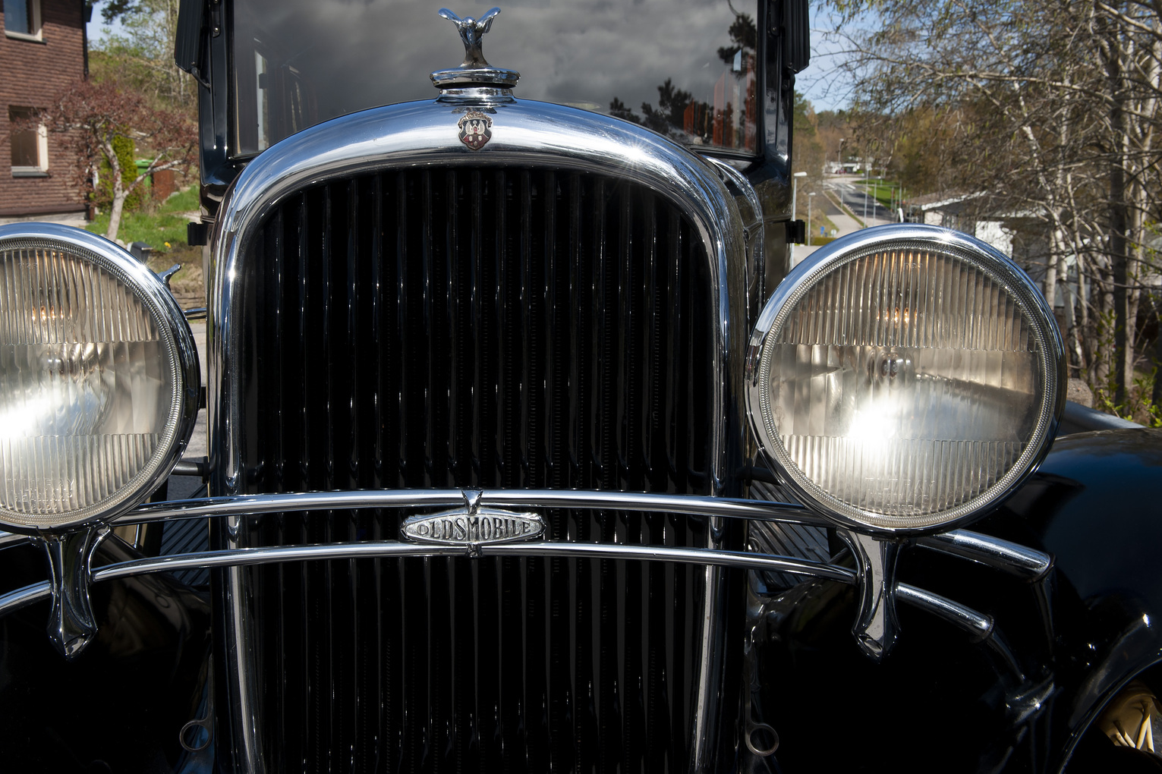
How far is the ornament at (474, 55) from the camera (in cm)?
134.0
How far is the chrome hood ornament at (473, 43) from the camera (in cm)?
134.0
